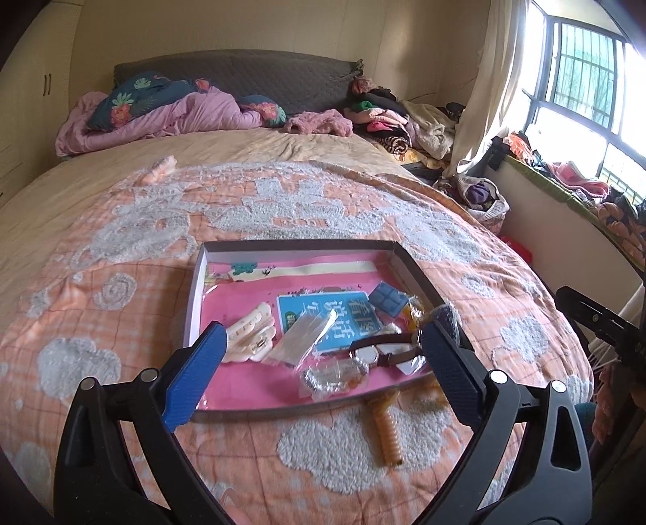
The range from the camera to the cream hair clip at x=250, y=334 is 22.7 centimetres.
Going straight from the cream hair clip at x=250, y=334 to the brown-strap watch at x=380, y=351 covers 14.1 centimetres.
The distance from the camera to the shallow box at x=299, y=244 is 35.8 centimetres.
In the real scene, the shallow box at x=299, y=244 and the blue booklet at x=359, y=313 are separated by 13.2 centimetres, point to point.
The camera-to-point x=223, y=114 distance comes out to 115.8 centimetres.
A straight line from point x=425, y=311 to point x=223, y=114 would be 140.8 centimetres long.
